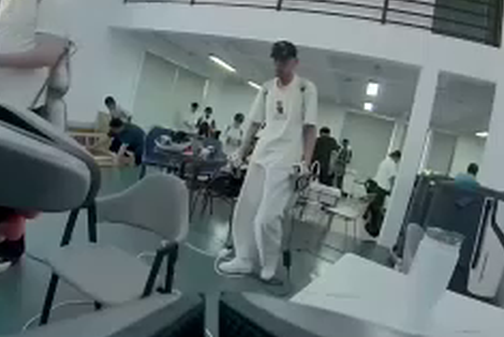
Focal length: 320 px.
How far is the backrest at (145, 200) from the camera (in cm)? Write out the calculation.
Physical size ≈ 25.3 cm
Edge pixels: (138, 227), (152, 175)
Size in pixels = √((152 - 138)² + (227 - 175)²) = 54 px
Depth = focal length × physical size / size in pixels = 320 × 25.3 / 54 = 149.9 cm
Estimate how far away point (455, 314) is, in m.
0.726
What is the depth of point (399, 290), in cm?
85.1
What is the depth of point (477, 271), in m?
1.921
